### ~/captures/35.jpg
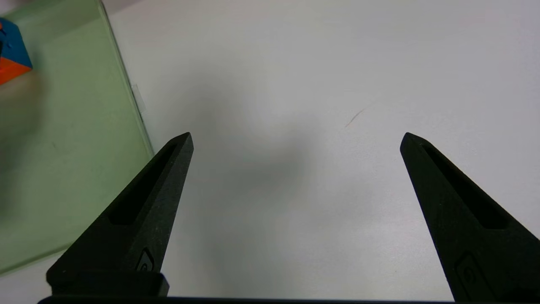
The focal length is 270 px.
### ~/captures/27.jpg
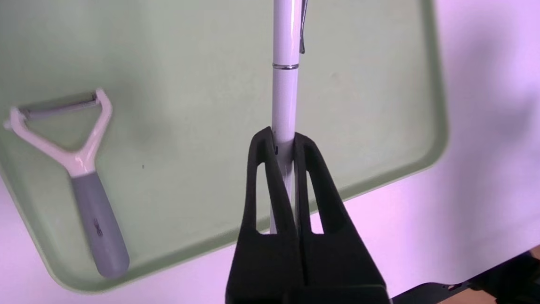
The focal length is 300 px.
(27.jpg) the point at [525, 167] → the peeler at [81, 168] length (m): 0.468
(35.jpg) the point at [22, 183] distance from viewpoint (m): 0.301
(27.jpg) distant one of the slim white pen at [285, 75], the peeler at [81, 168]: peeler
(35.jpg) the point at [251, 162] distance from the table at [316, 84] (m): 0.100
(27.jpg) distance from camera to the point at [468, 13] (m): 0.314
